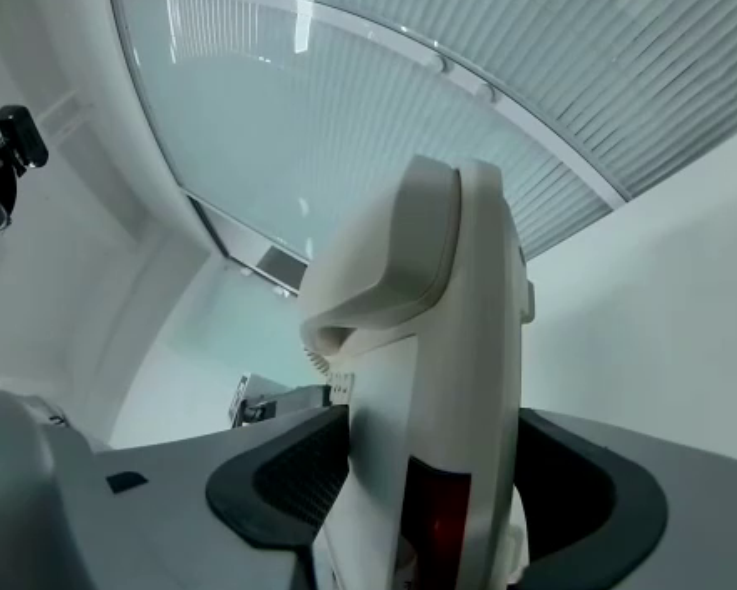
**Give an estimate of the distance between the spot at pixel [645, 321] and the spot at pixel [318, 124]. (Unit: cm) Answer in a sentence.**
The distance separating the spot at pixel [645, 321] and the spot at pixel [318, 124] is roughly 75 cm.

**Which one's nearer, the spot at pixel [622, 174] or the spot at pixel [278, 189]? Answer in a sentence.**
Depth-wise, of the spot at pixel [622, 174] and the spot at pixel [278, 189], the nearer is the spot at pixel [622, 174].

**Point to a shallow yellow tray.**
I can't tell, because I don't see any shallow yellow tray.

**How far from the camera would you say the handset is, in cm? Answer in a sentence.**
Measured from the camera, the handset is 8 cm away.

